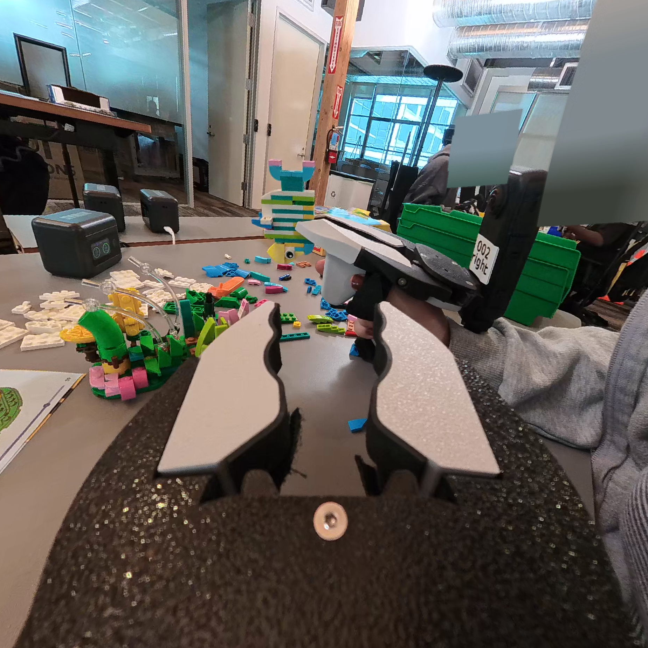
Estimate the depth separation of point (x=234, y=197) relative to the grey table near (x=318, y=381). (Unit: mm)
4358 millimetres
depth of the tall striped fish model near (x=288, y=211)
(Unit: mm)
216 millimetres
I want to know how far the green plant model near (x=125, y=345) is from the camera. (Unit: mm)
203 millimetres
Compute the norm of the vector from the green plant model near (x=125, y=345) to the grey table near (x=318, y=381). (Unit: mm)
148 millimetres
depth check: point (x=184, y=281) vs point (x=287, y=529), which is farther
Point (x=184, y=281)
